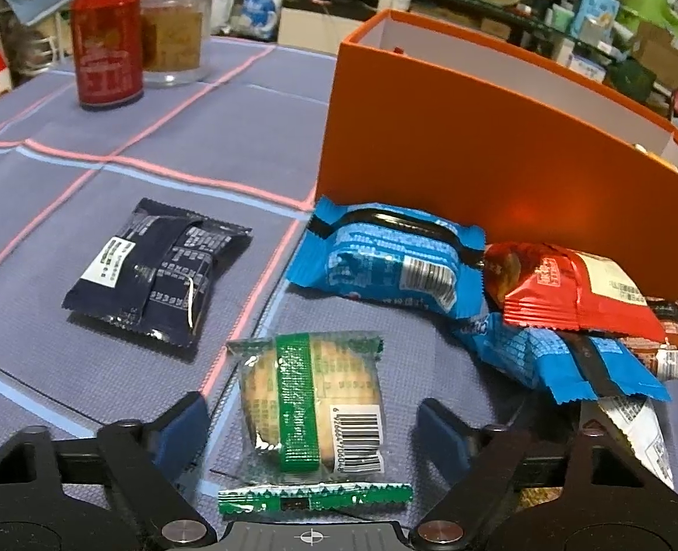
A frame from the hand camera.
the red can depth estimate = 29.2 cm
the spot at pixel (596, 297) or the spot at pixel (402, 107) in front = the spot at pixel (596, 297)
dark navy packet position in the image = (160, 279)
orange box position in the image = (483, 159)
viewer distance to the spot at pixel (38, 184) = 24.2 cm
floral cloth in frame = false
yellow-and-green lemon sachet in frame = false
